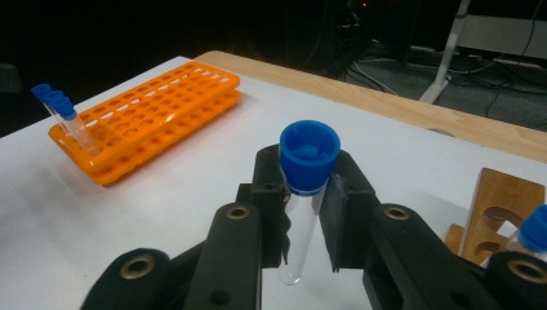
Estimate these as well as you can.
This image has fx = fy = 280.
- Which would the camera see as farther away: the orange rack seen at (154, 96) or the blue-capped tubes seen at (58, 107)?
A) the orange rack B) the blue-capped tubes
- A
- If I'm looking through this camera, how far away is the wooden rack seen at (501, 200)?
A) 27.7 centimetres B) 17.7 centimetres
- B
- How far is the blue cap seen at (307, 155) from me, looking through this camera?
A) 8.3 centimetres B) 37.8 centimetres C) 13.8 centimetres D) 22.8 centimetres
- A
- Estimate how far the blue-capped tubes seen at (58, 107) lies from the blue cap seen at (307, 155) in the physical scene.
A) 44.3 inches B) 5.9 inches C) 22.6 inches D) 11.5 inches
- D
